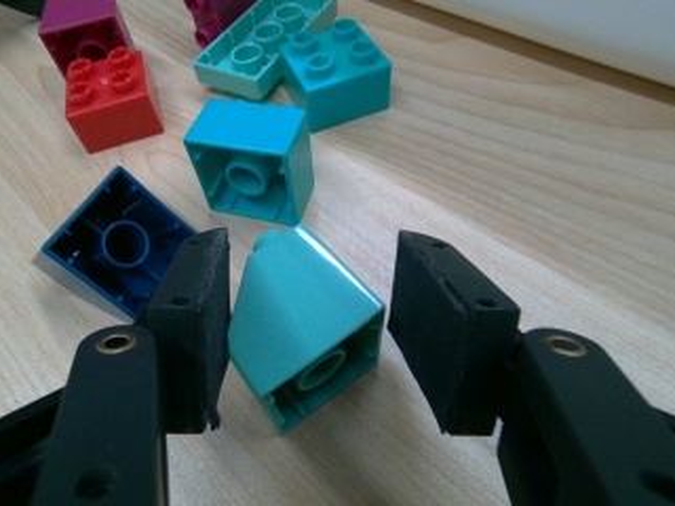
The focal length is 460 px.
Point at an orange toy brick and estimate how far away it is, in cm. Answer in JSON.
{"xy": [112, 114], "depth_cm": 17.0}
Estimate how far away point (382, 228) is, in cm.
14.0
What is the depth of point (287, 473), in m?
0.106
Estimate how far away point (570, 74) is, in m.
0.167
